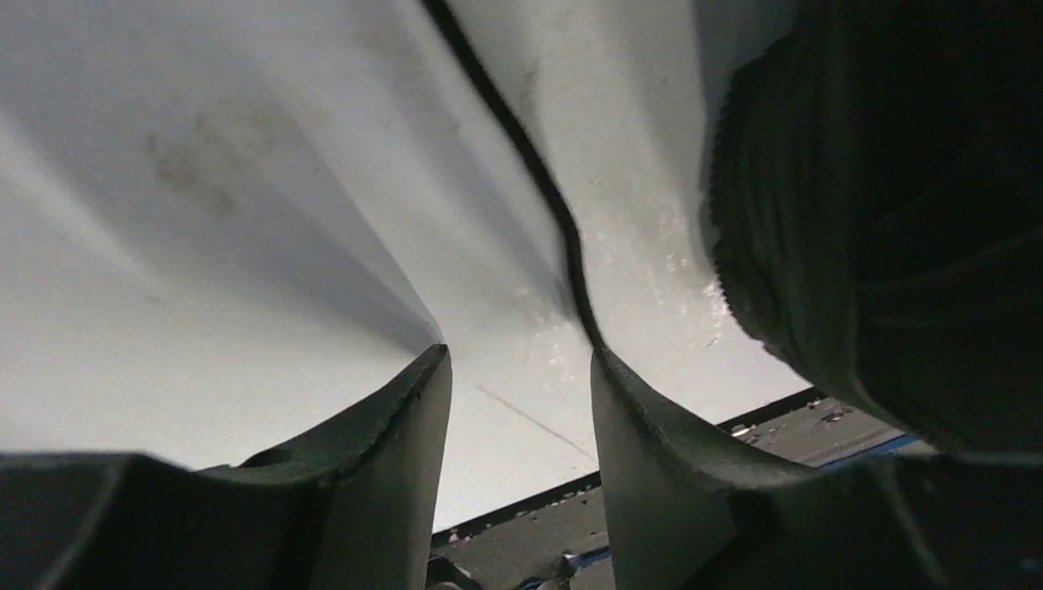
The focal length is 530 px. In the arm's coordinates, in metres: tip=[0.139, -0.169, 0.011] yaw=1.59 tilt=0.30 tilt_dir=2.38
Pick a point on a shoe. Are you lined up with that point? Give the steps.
Shoe: at (878, 165)
Going straight down, the gripper lands at: (511, 341)
Error right in the image: about 0.045 m
Error up in the image: about 0.074 m
Image right, in the arm's axes = (cos(yaw), sin(yaw)) = (cos(1.59), sin(1.59)) = (-0.019, 1.000)
Image up, in the arm's axes = (-sin(yaw), cos(yaw)) = (-1.000, -0.019)
Move = error right * image right + error up * image up = 0.045 * (-0.019, 1.000) + 0.074 * (-1.000, -0.019) = (-0.075, 0.044) m
Goal = tip + move = (0.139, -0.169) + (-0.075, 0.044) = (0.064, -0.125) m
Distance to move = sqrt((-0.075)^2 + 0.044^2) = 0.087 m
Lined up (within 0.02 m)? 0.087 >= 0.02, so no
